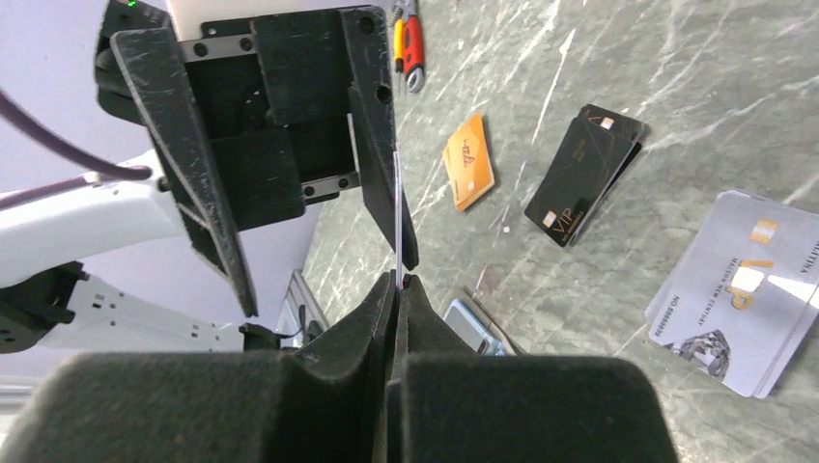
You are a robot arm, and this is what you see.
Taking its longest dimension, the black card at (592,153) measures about 8.5 centimetres.
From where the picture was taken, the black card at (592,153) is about 29.7 centimetres away.
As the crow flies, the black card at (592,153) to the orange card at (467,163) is 14.6 centimetres.
